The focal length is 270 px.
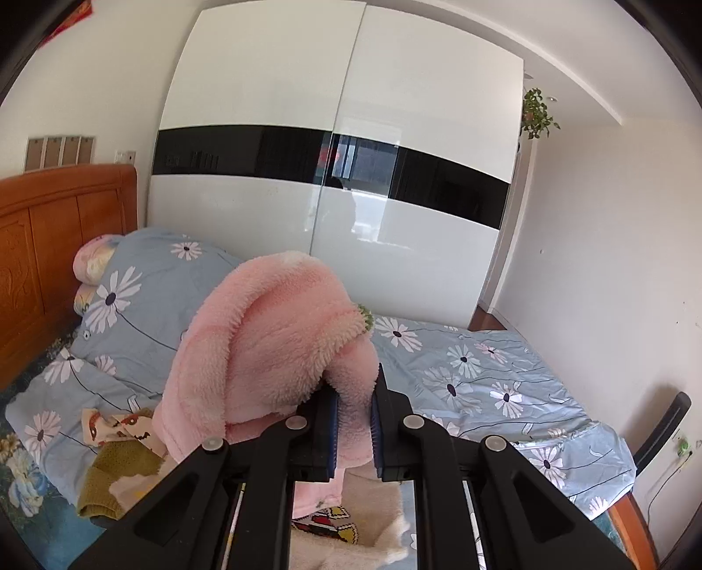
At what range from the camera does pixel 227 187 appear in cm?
121.4

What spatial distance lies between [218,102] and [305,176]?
2.253ft

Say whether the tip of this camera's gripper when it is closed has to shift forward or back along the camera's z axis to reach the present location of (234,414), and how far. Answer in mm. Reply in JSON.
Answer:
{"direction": "back", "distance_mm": 45}

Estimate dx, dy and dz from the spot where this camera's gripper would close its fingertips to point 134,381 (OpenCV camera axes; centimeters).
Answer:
(-56.1, 17.0, 38.3)

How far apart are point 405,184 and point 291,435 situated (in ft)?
4.677

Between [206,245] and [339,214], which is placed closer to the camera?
[206,245]

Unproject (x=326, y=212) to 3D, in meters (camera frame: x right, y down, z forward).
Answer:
(-0.121, -0.449, 1.300)

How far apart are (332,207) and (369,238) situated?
9.67 inches

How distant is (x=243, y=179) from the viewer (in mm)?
1207

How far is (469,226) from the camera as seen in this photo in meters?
1.364

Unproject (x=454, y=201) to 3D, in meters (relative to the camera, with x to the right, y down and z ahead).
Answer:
(0.574, -0.554, 1.337)

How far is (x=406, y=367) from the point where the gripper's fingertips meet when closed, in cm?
80.8

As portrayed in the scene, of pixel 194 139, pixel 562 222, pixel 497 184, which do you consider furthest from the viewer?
pixel 562 222

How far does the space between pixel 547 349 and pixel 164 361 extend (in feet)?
10.043

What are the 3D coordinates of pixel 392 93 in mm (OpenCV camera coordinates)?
(215, -1069, 1070)

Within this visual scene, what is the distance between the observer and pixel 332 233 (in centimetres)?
134.1

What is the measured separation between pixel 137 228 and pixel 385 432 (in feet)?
5.000

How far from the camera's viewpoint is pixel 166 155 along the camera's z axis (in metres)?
1.116

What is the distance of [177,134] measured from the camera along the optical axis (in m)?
1.070

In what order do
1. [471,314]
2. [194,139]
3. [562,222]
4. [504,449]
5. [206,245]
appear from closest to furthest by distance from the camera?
[504,449], [206,245], [194,139], [471,314], [562,222]

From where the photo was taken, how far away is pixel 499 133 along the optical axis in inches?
45.21

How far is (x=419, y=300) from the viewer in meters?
1.494

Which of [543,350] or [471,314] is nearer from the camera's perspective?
[471,314]

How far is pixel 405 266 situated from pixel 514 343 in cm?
71.5

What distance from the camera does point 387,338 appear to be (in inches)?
41.68

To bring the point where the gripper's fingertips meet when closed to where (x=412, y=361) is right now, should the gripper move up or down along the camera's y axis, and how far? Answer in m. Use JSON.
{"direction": "down", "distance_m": 0.174}
